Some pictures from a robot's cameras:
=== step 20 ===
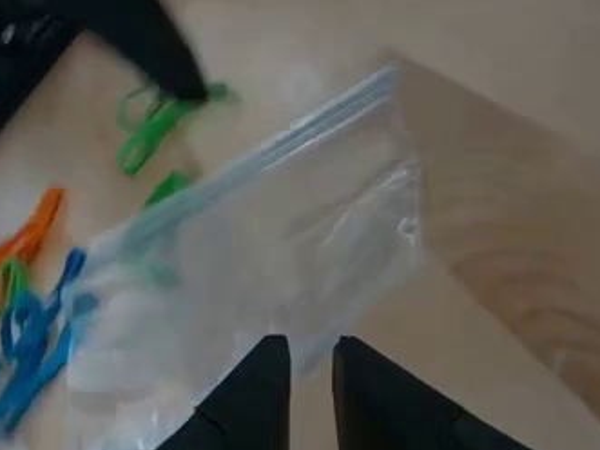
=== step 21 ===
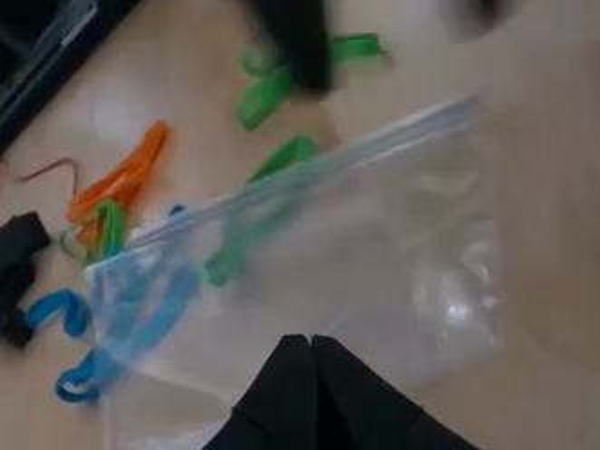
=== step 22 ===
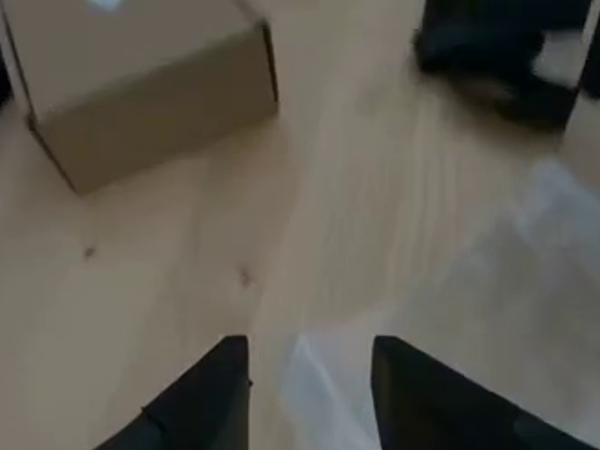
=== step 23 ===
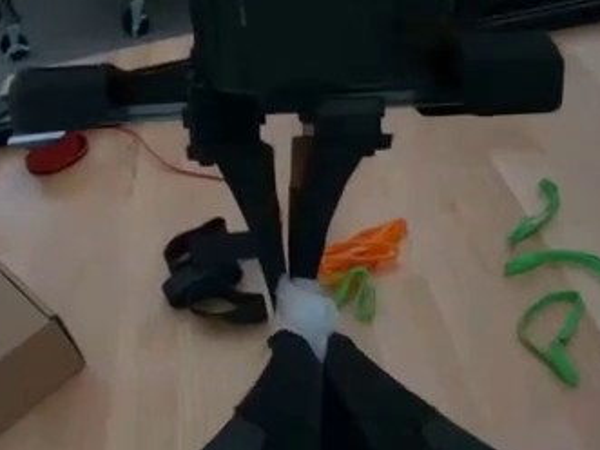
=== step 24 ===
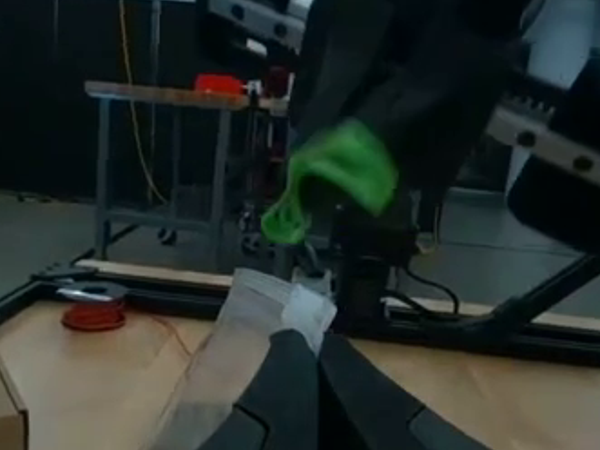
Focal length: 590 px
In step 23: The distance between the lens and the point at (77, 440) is 340 millimeters.
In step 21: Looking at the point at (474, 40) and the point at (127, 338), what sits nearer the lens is the point at (474, 40).
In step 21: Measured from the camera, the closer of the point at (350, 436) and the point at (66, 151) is the point at (350, 436).
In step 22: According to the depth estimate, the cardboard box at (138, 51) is 240 millimeters from the camera.
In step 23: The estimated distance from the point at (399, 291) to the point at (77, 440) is 226 millimeters.
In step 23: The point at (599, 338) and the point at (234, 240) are 241 millimeters apart.
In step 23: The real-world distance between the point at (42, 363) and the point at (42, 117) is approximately 221 millimeters.
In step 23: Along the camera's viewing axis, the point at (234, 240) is 425 millimeters out.
